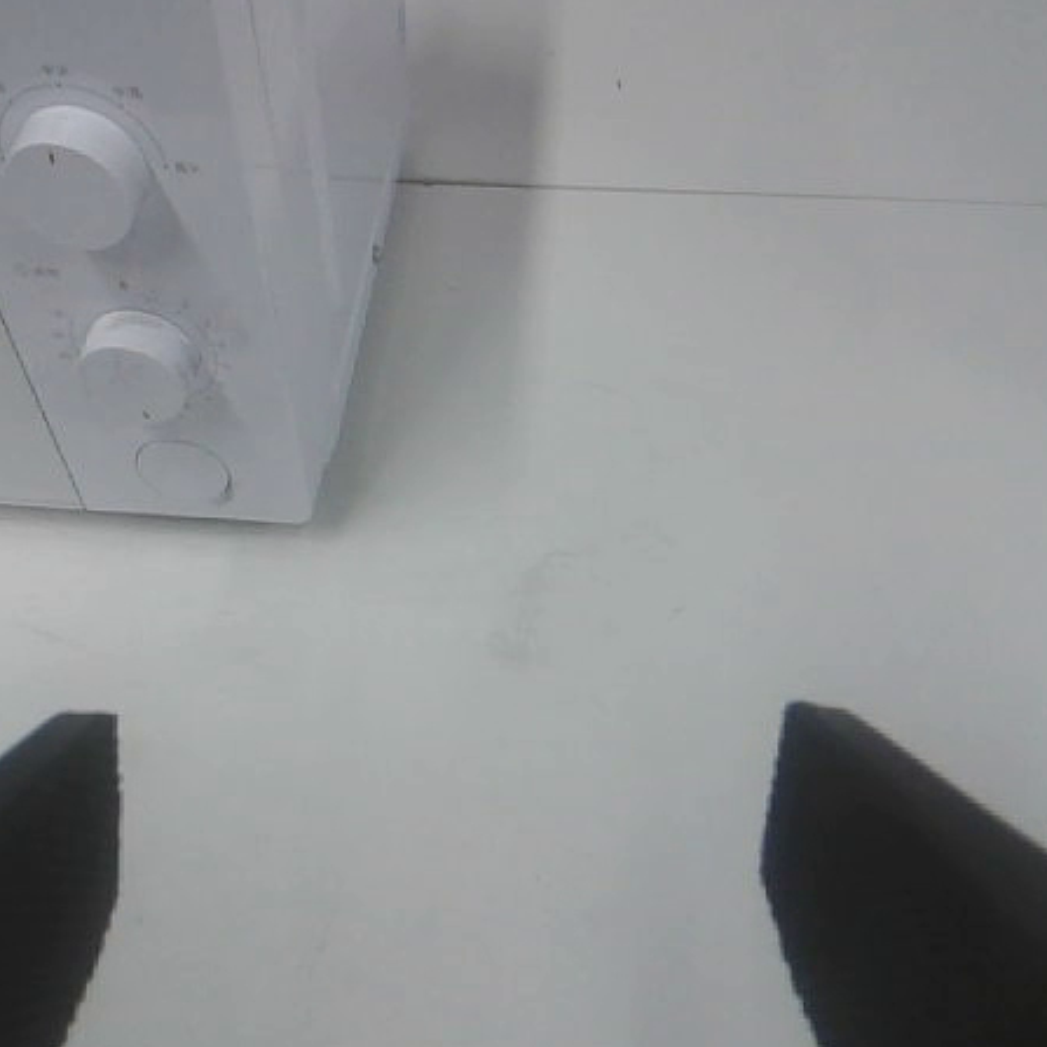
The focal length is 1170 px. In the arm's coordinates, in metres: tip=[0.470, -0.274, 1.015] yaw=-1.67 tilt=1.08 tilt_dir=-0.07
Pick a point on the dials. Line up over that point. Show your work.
Dials: pixel (78, 174)
Going straight down, the gripper lands: below the image
Error right in the image ~ -0.097 m
Error up in the image ~ 0.214 m
Image right, in the arm's axes = (cos(yaw), sin(yaw)) = (cos(-1.67), sin(-1.67)) = (-0.099, -0.995)
Image up, in the arm's axes = (-sin(yaw), cos(yaw)) = (0.995, -0.099)
Move = error right * image right + error up * image up = -0.097 * (-0.099, -0.995) + 0.214 * (0.995, -0.099) = (0.223, 0.075) m
Target = tip + move = (0.470, -0.274) + (0.223, 0.075) = (0.693, -0.199) m
Distance to move = sqrt(0.223**2 + 0.075**2) = 0.235 m
Lined up before moving (within 0.02 m)? 0.235 >= 0.02, so no
